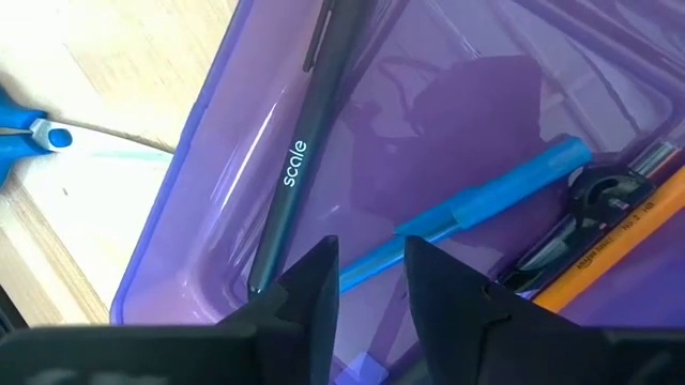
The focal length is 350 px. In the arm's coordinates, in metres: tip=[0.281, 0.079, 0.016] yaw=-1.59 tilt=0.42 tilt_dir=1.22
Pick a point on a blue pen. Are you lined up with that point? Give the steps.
Blue pen: pixel (478, 202)
Spot straight below the gripper: (397, 228)
Error right in the image ~ 0.028 m
Error up in the image ~ 0.016 m
Image right, in the arm's axes = (cos(yaw), sin(yaw)) = (cos(-1.59), sin(-1.59)) = (-0.019, -1.000)
Image up, in the arm's axes = (-sin(yaw), cos(yaw)) = (1.000, -0.019)
Move = error right * image right + error up * image up = 0.028 * (-0.019, -1.000) + 0.016 * (1.000, -0.019) = (0.015, -0.028) m
Goal = tip + move = (0.281, 0.079) + (0.015, -0.028) = (0.296, 0.051) m
Length of the move = sqrt(0.015**2 + (-0.028)**2) = 0.032 m
Lined up (within 0.02 m)? 0.032 >= 0.02, so no
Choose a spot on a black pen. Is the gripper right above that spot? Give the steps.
Black pen: pixel (340, 16)
Spot straight below the gripper: (397, 228)
Error right in the image ~ -0.020 m
Error up in the image ~ 0.074 m
Image right, in the arm's axes = (cos(yaw), sin(yaw)) = (cos(-1.59), sin(-1.59)) = (-0.019, -1.000)
Image up, in the arm's axes = (-sin(yaw), cos(yaw)) = (1.000, -0.019)
Move = error right * image right + error up * image up = -0.020 * (-0.019, -1.000) + 0.074 * (1.000, -0.019) = (0.074, 0.019) m
Goal = tip + move = (0.281, 0.079) + (0.074, 0.019) = (0.355, 0.098) m
Length of the move = sqrt(0.074**2 + 0.019**2) = 0.076 m
Lined up (within 0.02 m)? 0.076 >= 0.02, so no
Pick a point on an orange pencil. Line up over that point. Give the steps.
Orange pencil: pixel (665, 203)
Spot straight below the gripper: (397, 228)
Error right in the image ~ 0.077 m
Error up in the image ~ 0.018 m
Image right, in the arm's axes = (cos(yaw), sin(yaw)) = (cos(-1.59), sin(-1.59)) = (-0.019, -1.000)
Image up, in the arm's axes = (-sin(yaw), cos(yaw)) = (1.000, -0.019)
Move = error right * image right + error up * image up = 0.077 * (-0.019, -1.000) + 0.018 * (1.000, -0.019) = (0.017, -0.077) m
Goal = tip + move = (0.281, 0.079) + (0.017, -0.077) = (0.298, 0.002) m
Length of the move = sqrt(0.017**2 + (-0.077)**2) = 0.079 m
Lined up before moving (within 0.02 m)? 0.079 >= 0.02, so no
